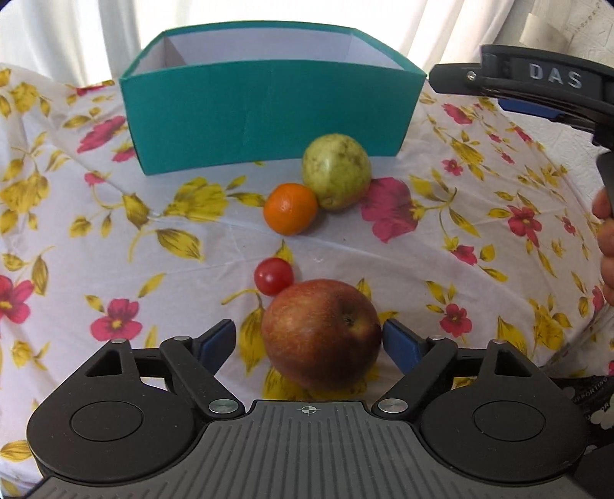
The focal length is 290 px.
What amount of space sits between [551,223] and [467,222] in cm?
19.4

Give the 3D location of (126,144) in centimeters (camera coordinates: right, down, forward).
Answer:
(-21.6, -12.9, 27.6)

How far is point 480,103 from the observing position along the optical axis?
52.1 centimetres

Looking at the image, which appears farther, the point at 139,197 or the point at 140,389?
the point at 139,197

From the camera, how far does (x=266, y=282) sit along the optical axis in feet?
0.609

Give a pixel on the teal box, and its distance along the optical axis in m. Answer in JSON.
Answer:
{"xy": [269, 111], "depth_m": 0.230}

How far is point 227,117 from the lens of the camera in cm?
22.5

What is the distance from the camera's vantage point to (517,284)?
233 mm

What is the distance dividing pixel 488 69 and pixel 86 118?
1.503 ft

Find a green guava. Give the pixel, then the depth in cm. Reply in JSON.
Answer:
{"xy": [337, 172], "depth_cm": 21.1}

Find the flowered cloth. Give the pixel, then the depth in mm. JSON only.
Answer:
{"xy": [115, 250], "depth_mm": 199}

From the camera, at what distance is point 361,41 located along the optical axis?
1.066 feet

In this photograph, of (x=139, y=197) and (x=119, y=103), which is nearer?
(x=139, y=197)

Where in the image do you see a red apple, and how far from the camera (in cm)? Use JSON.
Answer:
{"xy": [321, 333], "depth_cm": 13.0}

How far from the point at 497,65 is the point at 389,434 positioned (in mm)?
133

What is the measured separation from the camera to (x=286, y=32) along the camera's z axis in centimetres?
32.1

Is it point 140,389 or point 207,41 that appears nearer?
point 140,389

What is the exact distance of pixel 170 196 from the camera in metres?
0.238

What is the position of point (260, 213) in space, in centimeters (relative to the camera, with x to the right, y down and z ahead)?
(-3.9, -3.3, 23.7)

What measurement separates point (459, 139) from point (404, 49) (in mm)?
271

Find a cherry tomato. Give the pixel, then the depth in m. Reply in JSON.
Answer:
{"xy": [273, 275], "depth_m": 0.186}

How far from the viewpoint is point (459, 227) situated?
0.262m
